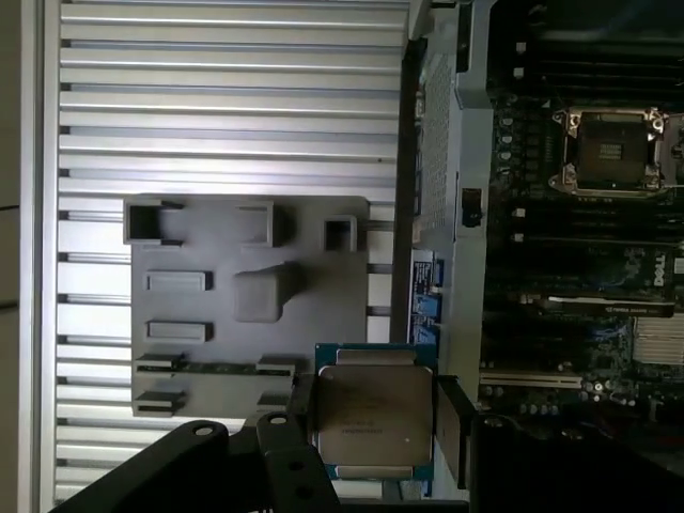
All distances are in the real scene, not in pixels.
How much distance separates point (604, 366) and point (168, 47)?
1.597 feet

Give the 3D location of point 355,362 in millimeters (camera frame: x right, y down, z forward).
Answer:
(5, 38, 158)

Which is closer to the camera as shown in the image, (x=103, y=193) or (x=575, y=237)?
(x=575, y=237)

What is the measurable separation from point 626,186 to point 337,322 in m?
0.278

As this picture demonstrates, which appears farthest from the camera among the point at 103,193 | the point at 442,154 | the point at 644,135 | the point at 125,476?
the point at 103,193

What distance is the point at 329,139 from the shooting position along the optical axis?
385mm

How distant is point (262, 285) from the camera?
0.247 m

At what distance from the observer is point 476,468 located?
0.099 meters

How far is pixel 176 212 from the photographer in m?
0.387

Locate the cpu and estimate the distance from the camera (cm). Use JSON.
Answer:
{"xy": [373, 412], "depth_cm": 15.7}

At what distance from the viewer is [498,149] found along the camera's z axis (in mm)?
360

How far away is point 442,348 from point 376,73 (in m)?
0.266

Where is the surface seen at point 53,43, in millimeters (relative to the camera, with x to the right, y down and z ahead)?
(-270, -204, 390)

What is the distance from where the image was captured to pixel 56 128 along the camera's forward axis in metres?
0.392

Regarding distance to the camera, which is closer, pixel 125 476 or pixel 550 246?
pixel 125 476

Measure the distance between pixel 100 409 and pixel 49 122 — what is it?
27.8 centimetres

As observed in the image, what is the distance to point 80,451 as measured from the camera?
1.336 feet

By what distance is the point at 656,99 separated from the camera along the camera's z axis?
1.164ft
